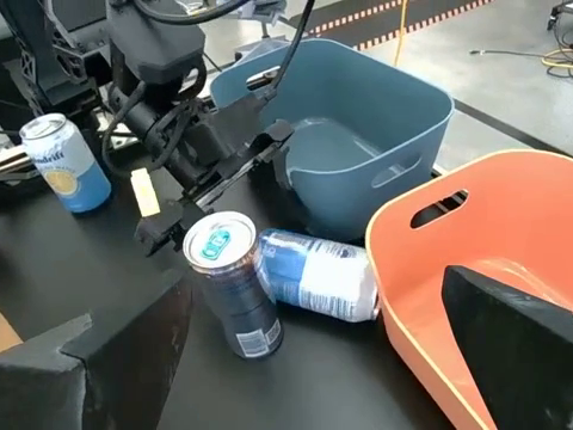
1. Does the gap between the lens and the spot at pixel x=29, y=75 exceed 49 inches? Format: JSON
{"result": false}
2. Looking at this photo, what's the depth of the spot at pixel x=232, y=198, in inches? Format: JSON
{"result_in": 19.9}
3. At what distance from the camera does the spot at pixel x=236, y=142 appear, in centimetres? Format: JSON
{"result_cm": 31.0}
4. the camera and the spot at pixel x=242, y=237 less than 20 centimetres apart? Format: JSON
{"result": false}
